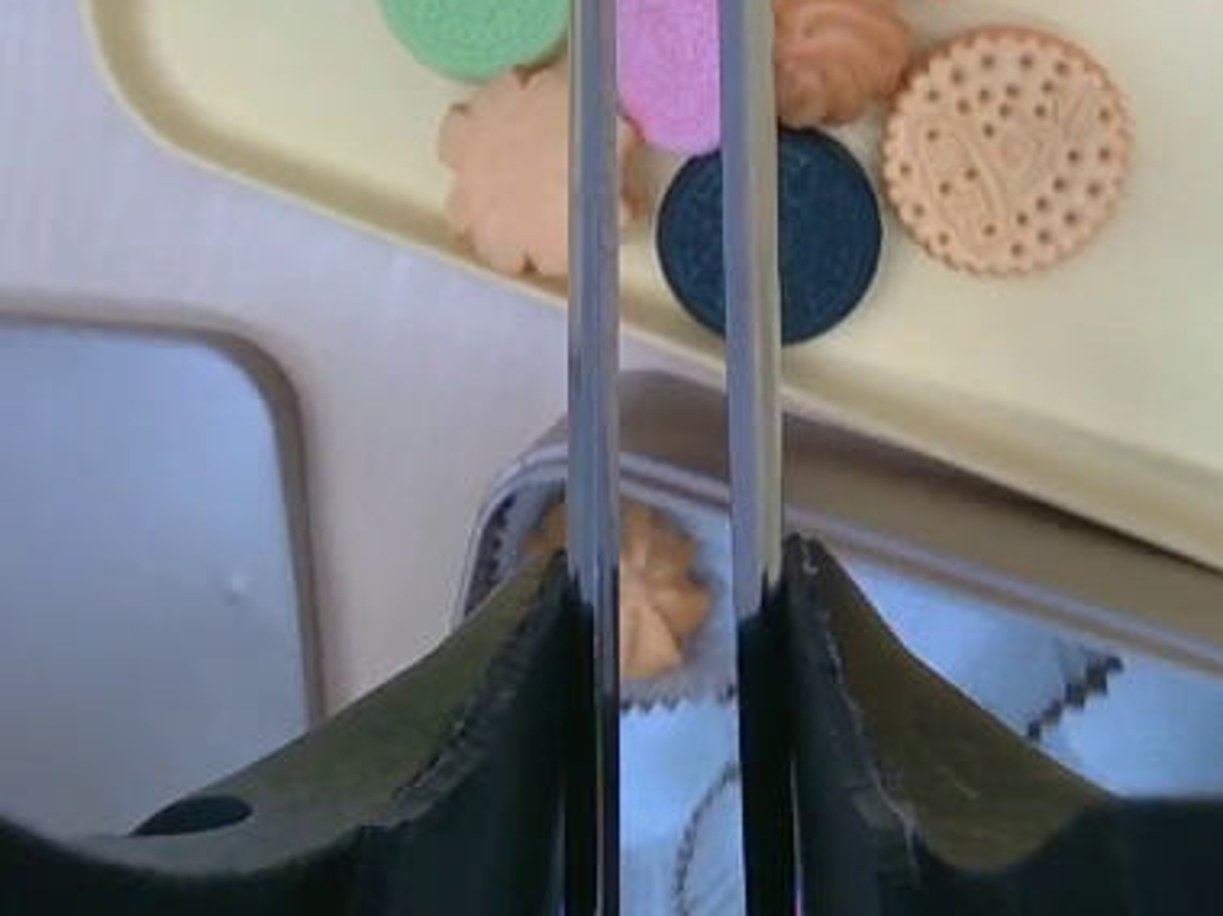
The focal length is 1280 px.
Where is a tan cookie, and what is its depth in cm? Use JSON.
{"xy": [1005, 149], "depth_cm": 25.1}
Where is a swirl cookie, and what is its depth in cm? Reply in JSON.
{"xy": [840, 37], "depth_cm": 23.7}
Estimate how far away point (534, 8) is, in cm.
26.0
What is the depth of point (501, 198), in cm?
26.8
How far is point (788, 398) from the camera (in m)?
0.27
